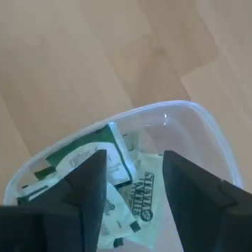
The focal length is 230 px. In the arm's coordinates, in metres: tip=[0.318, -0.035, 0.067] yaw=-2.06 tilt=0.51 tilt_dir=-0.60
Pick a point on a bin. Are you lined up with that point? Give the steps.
Bin: pixel (208, 143)
Where the gripper would land: (126, 163)
Gap right in the image ≈ 0.077 m
Gap up in the image ≈ 0.016 m
Image right, in the arm's axes = (cos(yaw), sin(yaw)) = (cos(-2.06), sin(-2.06)) = (-0.470, -0.883)
Image up, in the arm's axes = (-sin(yaw), cos(yaw)) = (0.883, -0.470)
Move = gap right · image right + gap up · image up = 0.077 · (-0.470, -0.883) + 0.016 · (0.883, -0.470) = (-0.022, -0.076) m
Target = tip + move = (0.318, -0.035) + (-0.022, -0.076) = (0.296, -0.111) m
Distance to move = √((-0.022)² + (-0.076)²) = 0.079 m
Lined up (within 0.02 m)? 0.079 ≥ 0.02, so no
